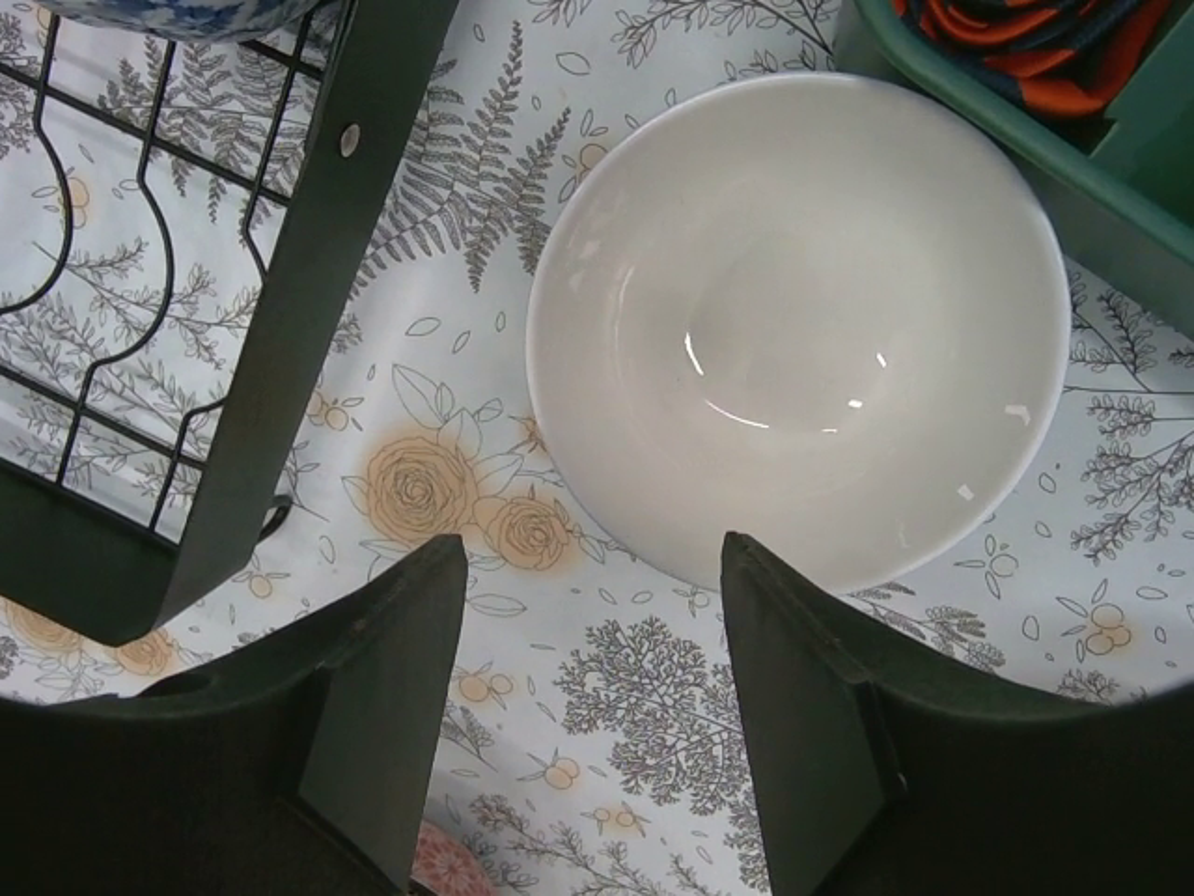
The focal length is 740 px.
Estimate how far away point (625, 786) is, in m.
0.274
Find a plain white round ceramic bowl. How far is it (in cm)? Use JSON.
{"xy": [797, 327], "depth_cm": 22.1}
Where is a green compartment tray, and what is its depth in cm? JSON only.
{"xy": [1112, 187], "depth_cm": 12.6}
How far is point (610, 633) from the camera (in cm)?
25.8
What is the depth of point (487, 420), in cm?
24.4
